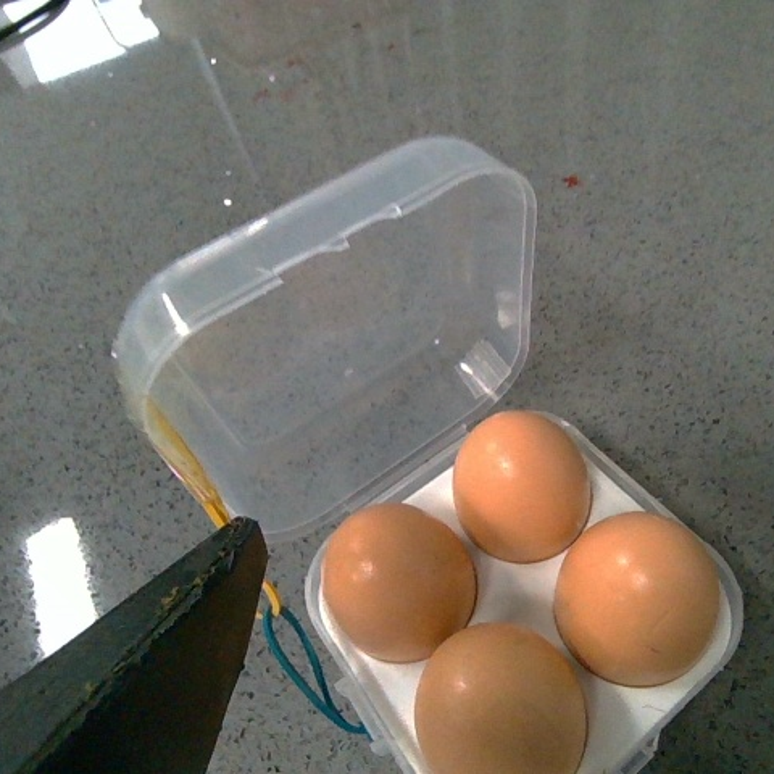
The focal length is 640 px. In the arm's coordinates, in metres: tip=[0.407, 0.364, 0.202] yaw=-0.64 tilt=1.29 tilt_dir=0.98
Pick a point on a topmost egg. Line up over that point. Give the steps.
Topmost egg: pixel (520, 468)
Where the gripper would land: (535, 675)
Offset right in the image ≈ -0.001 m
Offset up in the image ≈ 0.058 m
Image right, in the arm's axes = (cos(yaw), sin(yaw)) = (cos(-0.64), sin(-0.64)) = (0.802, -0.597)
Image up, in the arm's axes = (-sin(yaw), cos(yaw)) = (0.597, 0.802)
Move = offset right · image right + offset up · image up = -0.001 · (0.802, -0.597) + 0.058 · (0.597, 0.802) = (0.034, 0.047) m
Goal = tip + move = (0.407, 0.364) + (0.034, 0.047) = (0.441, 0.411) m
Length of the move = √(0.034² + 0.047²) = 0.058 m
Already lined up (within 0.02 m)? 0.058 ≥ 0.02, so no
